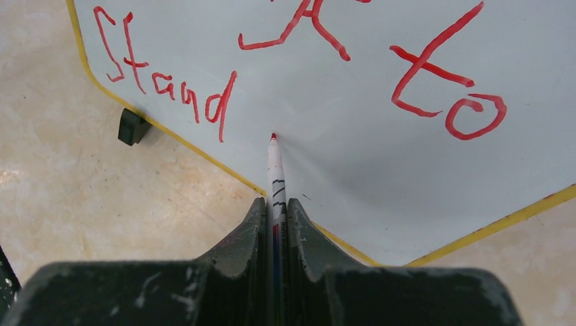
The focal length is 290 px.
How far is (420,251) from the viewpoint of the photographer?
7.82 inches

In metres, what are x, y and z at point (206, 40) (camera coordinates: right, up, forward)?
(-0.046, 0.070, 0.164)

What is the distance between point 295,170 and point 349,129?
0.055 meters

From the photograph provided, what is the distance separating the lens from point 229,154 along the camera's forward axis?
0.224m

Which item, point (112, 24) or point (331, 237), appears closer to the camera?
point (112, 24)

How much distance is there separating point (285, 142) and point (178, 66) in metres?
0.085

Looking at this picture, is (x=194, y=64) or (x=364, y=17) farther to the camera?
(x=194, y=64)

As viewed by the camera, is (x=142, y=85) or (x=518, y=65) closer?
(x=518, y=65)

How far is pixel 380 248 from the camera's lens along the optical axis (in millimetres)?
218

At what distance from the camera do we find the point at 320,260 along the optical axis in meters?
0.075

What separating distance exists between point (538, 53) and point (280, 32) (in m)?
0.104

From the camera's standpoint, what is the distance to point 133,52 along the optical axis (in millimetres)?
197

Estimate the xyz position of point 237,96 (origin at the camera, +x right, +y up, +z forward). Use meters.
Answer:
(-0.031, 0.043, 0.181)

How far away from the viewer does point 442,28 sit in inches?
4.41

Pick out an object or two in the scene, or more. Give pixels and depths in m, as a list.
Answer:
- marker (275, 170): 0.157 m
- whiteboard (380, 170): 0.169 m

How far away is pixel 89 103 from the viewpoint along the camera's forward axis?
0.874 ft

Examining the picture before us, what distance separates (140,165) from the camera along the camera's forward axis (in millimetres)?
263

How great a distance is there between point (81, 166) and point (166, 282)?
289mm
